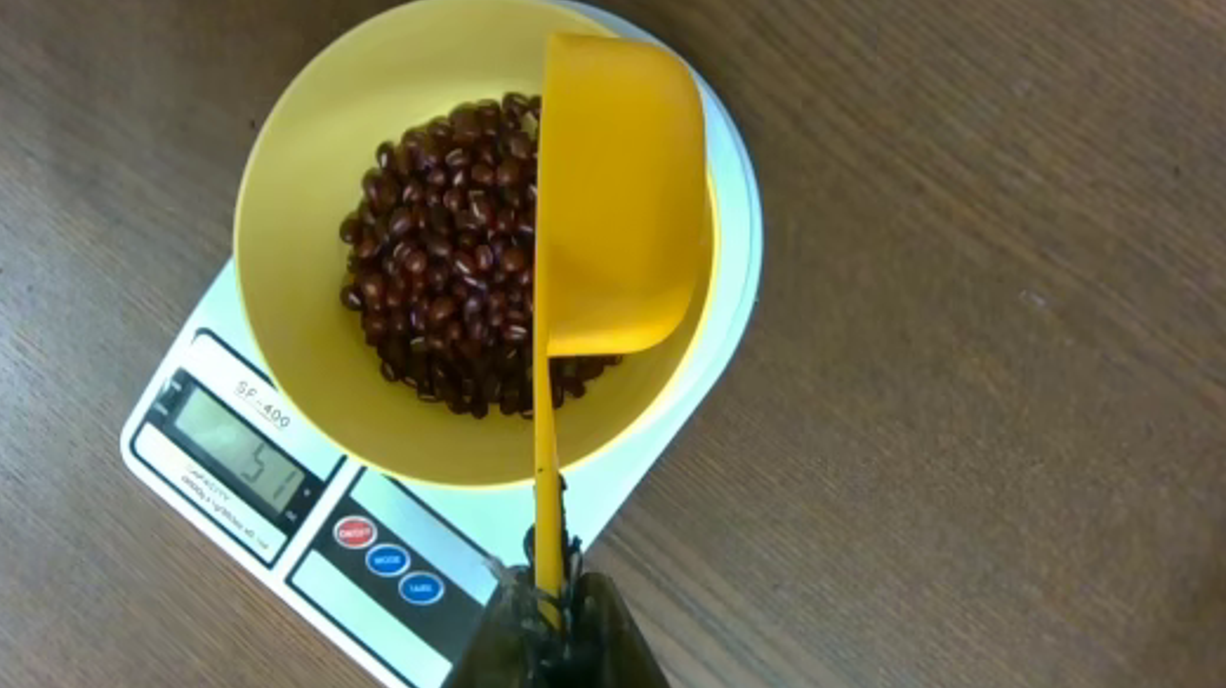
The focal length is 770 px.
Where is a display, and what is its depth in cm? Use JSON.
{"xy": [215, 432], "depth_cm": 26.1}
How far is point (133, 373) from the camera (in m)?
0.285
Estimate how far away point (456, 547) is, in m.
0.248
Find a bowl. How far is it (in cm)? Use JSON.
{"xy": [446, 50], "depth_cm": 20.1}
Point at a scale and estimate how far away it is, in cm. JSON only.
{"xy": [368, 545], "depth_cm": 25.4}
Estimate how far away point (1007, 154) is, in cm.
25.0
